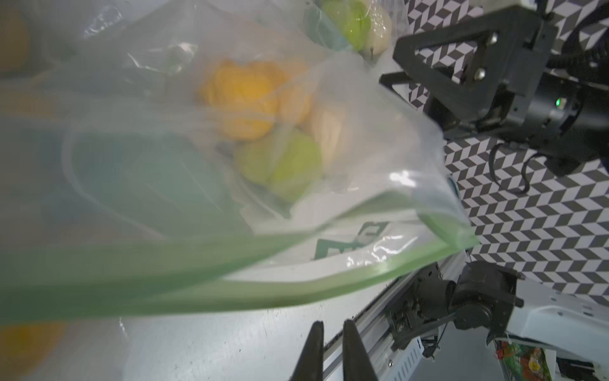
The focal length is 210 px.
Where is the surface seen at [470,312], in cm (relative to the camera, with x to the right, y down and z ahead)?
(19.8, 13.6, 27.1)

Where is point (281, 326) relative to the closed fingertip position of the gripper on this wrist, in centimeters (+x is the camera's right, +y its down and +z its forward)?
(-3.8, 8.4, 14.4)

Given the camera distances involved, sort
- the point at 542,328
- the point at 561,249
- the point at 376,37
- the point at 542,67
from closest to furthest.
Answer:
the point at 542,67 < the point at 542,328 < the point at 376,37 < the point at 561,249

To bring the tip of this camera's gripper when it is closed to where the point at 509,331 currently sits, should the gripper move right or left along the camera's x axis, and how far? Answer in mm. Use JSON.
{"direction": "right", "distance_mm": 230}

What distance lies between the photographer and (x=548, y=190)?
469 millimetres

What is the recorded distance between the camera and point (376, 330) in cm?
32.3

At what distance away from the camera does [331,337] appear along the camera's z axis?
27.9 centimetres

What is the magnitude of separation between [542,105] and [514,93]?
0.040m

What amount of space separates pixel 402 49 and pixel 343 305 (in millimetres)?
287

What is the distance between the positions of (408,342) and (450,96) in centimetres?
33.5

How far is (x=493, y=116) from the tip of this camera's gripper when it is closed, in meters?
0.182

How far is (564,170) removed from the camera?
19.9 cm

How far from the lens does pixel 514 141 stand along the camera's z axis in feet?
0.617

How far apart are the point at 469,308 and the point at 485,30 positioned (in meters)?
0.282

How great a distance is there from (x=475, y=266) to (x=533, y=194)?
0.344m

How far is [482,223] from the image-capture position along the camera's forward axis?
1.872ft

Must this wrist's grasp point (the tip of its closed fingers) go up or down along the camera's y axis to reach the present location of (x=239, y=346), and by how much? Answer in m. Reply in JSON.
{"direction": "down", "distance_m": 0.085}

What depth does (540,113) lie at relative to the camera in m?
0.166

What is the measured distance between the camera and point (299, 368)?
0.213ft

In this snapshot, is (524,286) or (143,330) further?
(524,286)

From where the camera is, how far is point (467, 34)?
0.484ft

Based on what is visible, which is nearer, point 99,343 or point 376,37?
point 99,343

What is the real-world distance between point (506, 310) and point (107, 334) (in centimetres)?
39.3

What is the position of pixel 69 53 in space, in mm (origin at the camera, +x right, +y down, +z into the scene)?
(-192, -106, 167)

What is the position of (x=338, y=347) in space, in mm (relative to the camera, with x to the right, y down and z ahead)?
(30, 181, 275)

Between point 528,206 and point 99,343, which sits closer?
point 99,343

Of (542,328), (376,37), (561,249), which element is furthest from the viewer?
(561,249)
